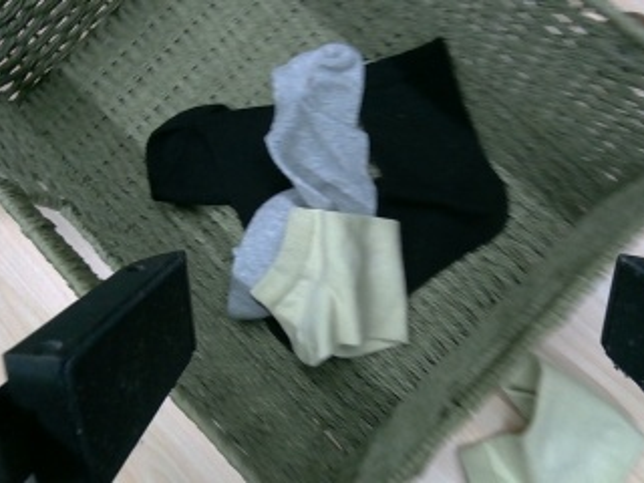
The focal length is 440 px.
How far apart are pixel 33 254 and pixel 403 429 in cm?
30.7

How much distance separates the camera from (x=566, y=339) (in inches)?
10.73

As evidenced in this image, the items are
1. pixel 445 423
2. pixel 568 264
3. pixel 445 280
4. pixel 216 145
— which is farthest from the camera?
pixel 216 145

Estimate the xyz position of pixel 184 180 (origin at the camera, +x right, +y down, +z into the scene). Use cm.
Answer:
(-9.5, -4.3, 31.5)

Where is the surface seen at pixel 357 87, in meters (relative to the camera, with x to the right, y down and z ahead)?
(0.025, -0.108, 0.306)

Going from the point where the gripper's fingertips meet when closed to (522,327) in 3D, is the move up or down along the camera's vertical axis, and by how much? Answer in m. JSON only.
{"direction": "down", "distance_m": 0.032}

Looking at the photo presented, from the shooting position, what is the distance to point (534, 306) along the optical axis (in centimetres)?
19.8

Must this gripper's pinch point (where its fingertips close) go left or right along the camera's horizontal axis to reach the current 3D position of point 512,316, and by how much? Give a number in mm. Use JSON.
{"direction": "right", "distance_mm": 81}

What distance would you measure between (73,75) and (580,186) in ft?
1.290

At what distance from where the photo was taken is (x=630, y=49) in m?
0.186

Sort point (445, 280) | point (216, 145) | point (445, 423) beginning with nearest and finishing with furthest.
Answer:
point (445, 423) → point (445, 280) → point (216, 145)

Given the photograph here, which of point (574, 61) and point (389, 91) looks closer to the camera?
point (574, 61)

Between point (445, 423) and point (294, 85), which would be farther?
point (294, 85)

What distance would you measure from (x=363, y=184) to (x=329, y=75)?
7.9 centimetres

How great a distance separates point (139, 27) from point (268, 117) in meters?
0.143

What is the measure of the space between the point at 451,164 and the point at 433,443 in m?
0.184

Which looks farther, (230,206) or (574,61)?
(230,206)

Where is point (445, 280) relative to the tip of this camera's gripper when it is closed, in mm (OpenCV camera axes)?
(65, 20, 178)

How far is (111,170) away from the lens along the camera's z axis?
1.140 feet

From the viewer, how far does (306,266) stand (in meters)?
0.270

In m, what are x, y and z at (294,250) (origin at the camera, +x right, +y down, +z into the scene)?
(-0.016, 0.006, 0.270)

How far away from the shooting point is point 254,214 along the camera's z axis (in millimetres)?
306

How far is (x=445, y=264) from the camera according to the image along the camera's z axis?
28.8cm

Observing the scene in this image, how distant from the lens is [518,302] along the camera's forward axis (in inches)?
9.25

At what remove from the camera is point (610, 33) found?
0.188m

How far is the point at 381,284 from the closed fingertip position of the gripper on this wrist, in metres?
0.170
